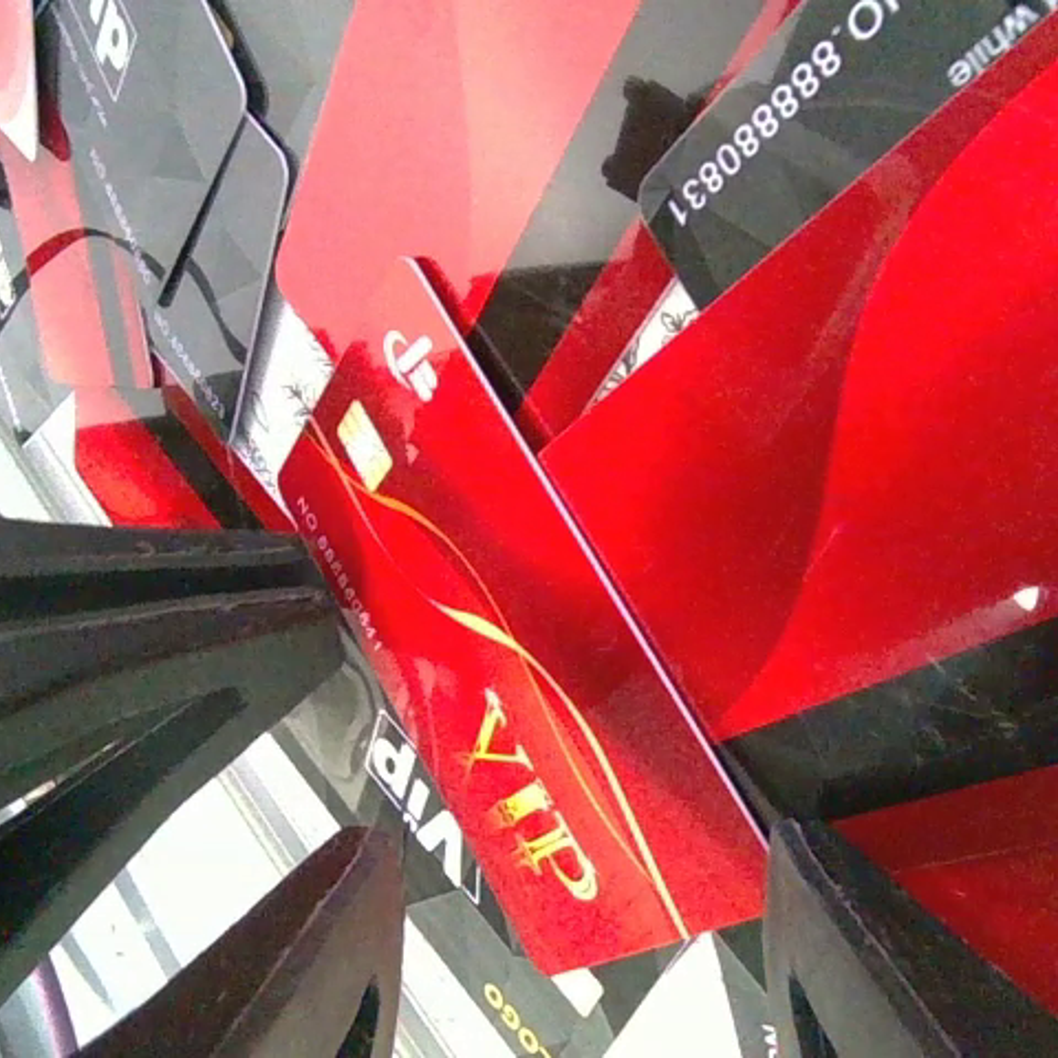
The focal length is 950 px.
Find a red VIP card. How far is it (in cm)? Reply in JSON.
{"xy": [609, 827], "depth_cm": 11.5}
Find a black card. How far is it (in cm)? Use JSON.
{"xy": [862, 65], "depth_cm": 7.2}
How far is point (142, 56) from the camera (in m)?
0.146
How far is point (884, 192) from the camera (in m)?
0.073
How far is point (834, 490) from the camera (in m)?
0.082
